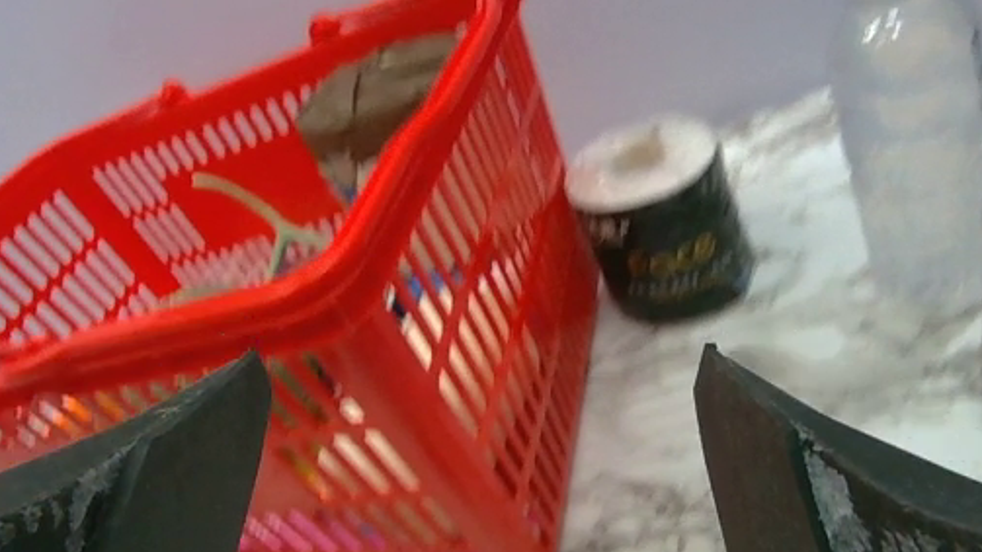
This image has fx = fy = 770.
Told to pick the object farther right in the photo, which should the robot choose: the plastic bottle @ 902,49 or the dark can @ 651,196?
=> The plastic bottle.
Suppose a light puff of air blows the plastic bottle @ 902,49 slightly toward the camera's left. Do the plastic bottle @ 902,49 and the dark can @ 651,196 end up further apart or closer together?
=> Closer together.
